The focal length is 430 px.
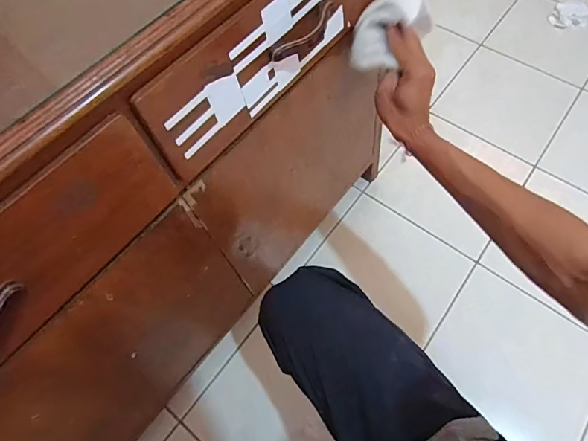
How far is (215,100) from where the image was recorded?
0.408 metres

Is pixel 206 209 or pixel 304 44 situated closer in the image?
pixel 304 44

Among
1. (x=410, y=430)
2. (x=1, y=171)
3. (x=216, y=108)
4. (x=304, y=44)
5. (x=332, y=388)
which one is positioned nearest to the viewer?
(x=1, y=171)

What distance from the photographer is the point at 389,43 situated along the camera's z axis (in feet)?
1.737

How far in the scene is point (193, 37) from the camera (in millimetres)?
339

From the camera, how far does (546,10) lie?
1.187 meters

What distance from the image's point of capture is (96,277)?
441 millimetres

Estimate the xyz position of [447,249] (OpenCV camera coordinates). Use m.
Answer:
(0.344, 0.063, 0.947)

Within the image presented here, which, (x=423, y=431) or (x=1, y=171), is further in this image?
(x=423, y=431)

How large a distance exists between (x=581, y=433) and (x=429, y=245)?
42.6 centimetres

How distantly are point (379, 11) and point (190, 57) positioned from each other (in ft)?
0.942

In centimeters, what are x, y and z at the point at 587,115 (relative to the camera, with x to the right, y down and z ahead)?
(74.8, -26.6, 101.9)

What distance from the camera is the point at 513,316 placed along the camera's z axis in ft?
2.799

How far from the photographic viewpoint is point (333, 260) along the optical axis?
0.972 metres

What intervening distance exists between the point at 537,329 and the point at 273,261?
1.726 feet

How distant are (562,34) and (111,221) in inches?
52.05

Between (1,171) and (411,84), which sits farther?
(411,84)

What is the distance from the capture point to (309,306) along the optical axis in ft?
1.919

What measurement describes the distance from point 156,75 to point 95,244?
16.5 cm

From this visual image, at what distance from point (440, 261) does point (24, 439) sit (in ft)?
2.491

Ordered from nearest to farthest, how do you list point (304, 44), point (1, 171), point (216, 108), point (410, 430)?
point (1, 171)
point (216, 108)
point (304, 44)
point (410, 430)

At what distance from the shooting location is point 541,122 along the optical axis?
1098 mm

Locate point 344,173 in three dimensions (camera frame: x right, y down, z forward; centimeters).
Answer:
(10.4, -9.5, 85.1)
